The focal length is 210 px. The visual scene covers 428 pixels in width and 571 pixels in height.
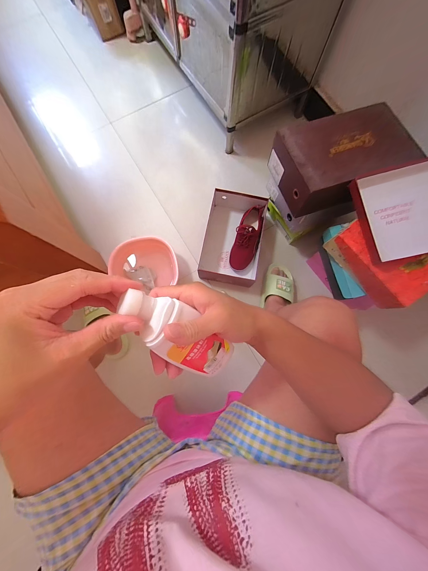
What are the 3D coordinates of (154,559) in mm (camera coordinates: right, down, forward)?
(-47, 214, 166)

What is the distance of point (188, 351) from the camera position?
0.206 meters

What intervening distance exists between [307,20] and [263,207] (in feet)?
1.797

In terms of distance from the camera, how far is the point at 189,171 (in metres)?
0.948

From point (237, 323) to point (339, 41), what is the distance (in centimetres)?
127.2

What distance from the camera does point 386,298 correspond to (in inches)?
20.88

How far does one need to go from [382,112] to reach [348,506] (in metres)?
0.846

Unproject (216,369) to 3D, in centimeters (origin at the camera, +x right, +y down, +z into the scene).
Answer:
(0.3, 9.2, 23.4)

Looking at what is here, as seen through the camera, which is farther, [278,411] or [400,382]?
[400,382]

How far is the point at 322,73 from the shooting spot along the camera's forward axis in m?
0.935

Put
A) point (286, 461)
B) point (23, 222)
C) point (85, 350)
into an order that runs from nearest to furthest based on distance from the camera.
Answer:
point (85, 350)
point (286, 461)
point (23, 222)

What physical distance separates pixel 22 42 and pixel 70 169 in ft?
2.601

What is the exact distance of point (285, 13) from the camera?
1.971ft

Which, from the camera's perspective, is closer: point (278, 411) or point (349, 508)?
point (349, 508)

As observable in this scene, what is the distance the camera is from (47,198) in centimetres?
67.4

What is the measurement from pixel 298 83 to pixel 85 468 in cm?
131.2

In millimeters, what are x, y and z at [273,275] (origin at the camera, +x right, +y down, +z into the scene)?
(219, -38, 781)

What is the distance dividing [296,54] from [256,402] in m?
1.092

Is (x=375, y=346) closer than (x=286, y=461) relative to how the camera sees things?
No

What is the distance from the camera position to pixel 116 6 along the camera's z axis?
39.49 inches

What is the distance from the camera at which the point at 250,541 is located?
0.186m

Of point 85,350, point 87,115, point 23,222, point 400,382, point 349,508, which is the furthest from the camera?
point 87,115

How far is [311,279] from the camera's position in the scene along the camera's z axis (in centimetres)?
87.1
